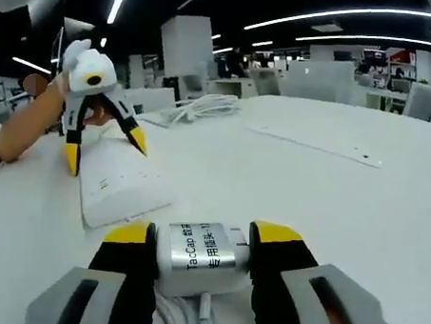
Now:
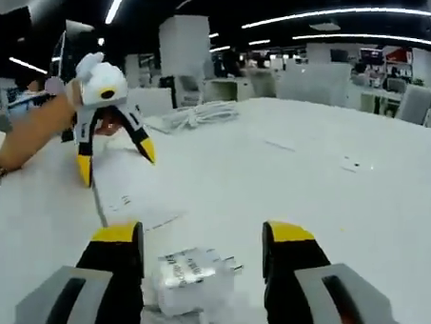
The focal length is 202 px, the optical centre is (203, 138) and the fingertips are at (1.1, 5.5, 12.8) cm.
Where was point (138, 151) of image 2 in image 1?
[128, 141]
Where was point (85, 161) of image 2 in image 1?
[72, 149]
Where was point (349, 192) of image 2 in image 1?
[354, 185]
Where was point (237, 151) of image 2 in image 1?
[234, 142]
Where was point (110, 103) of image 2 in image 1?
[98, 90]
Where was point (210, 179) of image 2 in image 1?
[203, 169]
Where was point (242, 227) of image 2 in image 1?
[236, 217]
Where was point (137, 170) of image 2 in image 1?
[126, 159]
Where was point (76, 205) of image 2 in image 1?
[63, 194]
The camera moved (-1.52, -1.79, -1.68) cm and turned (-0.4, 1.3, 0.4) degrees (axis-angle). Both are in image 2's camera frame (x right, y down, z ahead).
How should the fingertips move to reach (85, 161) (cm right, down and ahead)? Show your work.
In image 1: (72, 149)
Lens distortion: too large to triangulate
Depth ≈ 27.2 cm
Right of the camera ≈ -18.2 cm
Down from the camera ≈ 3.6 cm
From the fingertips = (right, down, depth) − fingertips = (-18.2, 3.6, 27.2) − (1.1, 5.5, 12.8) = (-19.3, -1.9, 14.4) cm
Would closing now pinch that exact spot? no
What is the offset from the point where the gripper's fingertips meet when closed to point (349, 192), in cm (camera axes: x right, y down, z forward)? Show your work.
In image 1: (354, 185)
Lens distortion: too large to triangulate
Depth ≈ 20.7 cm
Right of the camera ≈ 19.3 cm
Down from the camera ≈ 7.2 cm
From the fingertips = (right, down, depth) − fingertips = (19.3, 7.2, 20.7) − (1.1, 5.5, 12.8) = (18.2, 1.7, 7.9) cm
Would closing now pinch that exact spot? no
